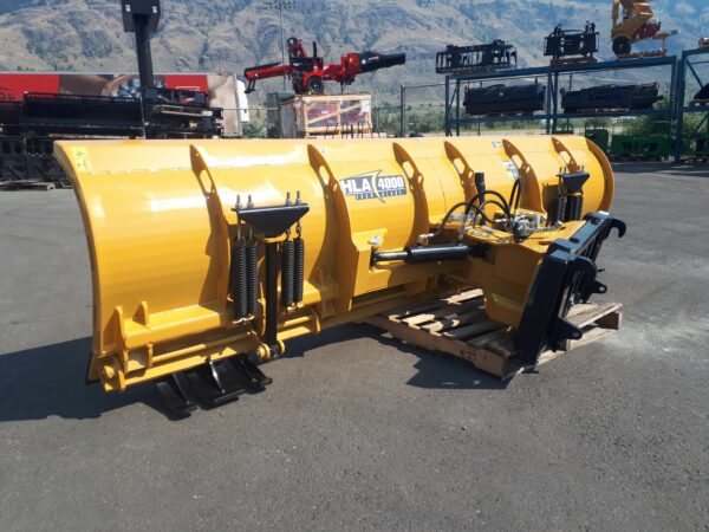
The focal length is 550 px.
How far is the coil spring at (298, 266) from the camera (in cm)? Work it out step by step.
Edges: (299, 237), (298, 303)
Real size: about 33.3 cm
Size in the image = sqrt((299 - 298)^2 + (303 - 237)^2) = 66 px
Depth = focal length * real size / size in the image = 550 * 33.3 / 66 = 277.5 cm
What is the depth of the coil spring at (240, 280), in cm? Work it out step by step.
Edges: (239, 240), (238, 320)
Real size: about 37.0 cm
Size in the image = sqrt((239 - 238)^2 + (320 - 240)^2) = 80 px
Depth = focal length * real size / size in the image = 550 * 37.0 / 80 = 254.4 cm
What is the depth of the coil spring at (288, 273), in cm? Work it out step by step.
Edges: (288, 238), (287, 308)
Real size: about 34.2 cm
Size in the image = sqrt((288 - 287)^2 + (308 - 238)^2) = 70 px
Depth = focal length * real size / size in the image = 550 * 34.2 / 70 = 268.7 cm
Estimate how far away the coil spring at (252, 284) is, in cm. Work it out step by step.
Edges: (252, 243), (253, 316)
Real size: about 34.0 cm
Size in the image = sqrt((253 - 252)^2 + (316 - 243)^2) = 73 px
Depth = focal length * real size / size in the image = 550 * 34.0 / 73 = 256.2 cm
